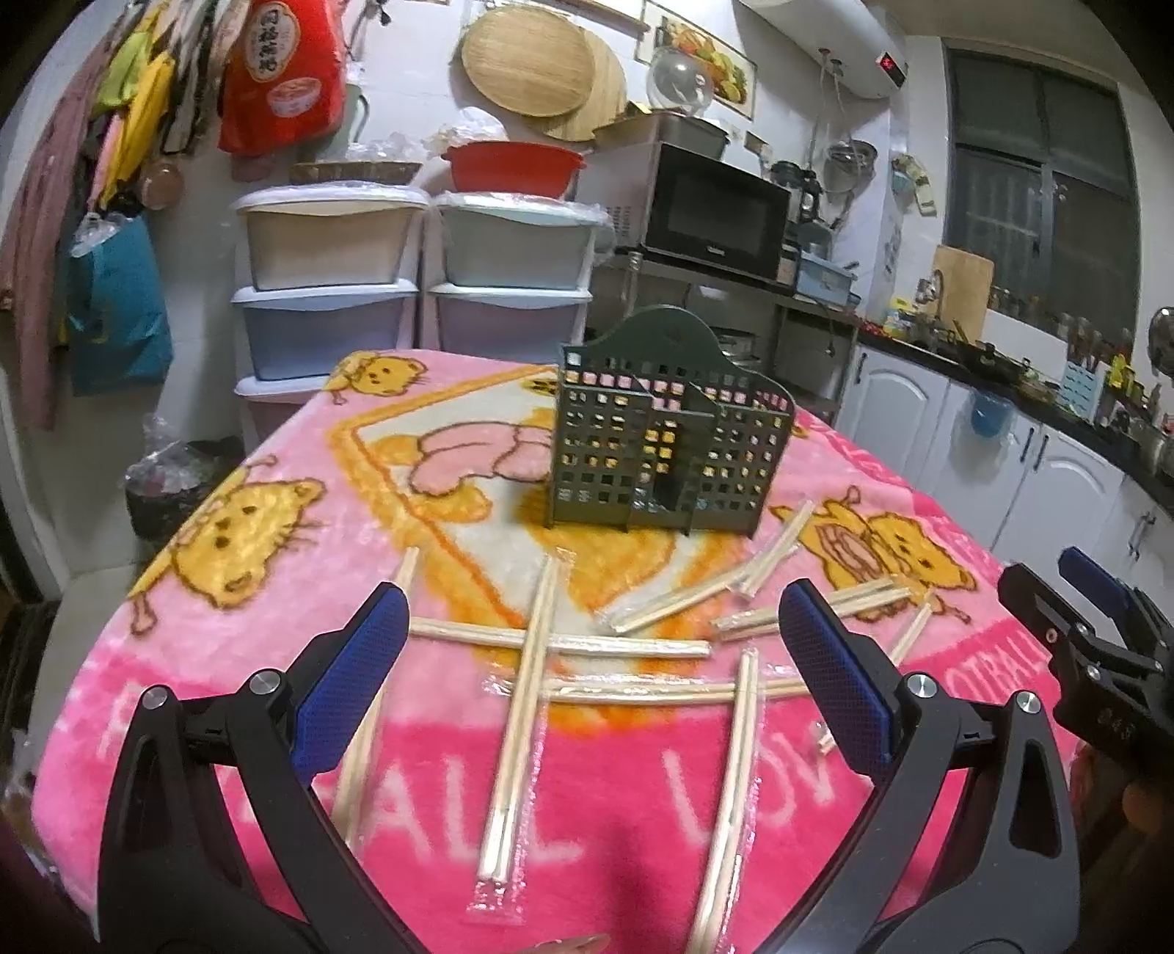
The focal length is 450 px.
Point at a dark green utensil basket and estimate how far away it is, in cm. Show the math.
Position in the image: (661, 448)
Opposite edges: (663, 530), (682, 310)
Apparent size = √((682 - 663)² + (530 - 310)²) = 221 px
Real size ≈ 17.7 cm
Distance = focal length · real size / apparent size = 450 · 17.7 / 221 = 36.0 cm
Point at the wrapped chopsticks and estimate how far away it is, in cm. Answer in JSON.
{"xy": [525, 698], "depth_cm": 18.8}
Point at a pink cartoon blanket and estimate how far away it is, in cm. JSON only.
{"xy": [456, 830], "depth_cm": 12.7}
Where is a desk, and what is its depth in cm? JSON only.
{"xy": [221, 588], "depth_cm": 20.6}
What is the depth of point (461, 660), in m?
0.208
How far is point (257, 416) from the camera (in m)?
0.662
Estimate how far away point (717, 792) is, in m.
0.156
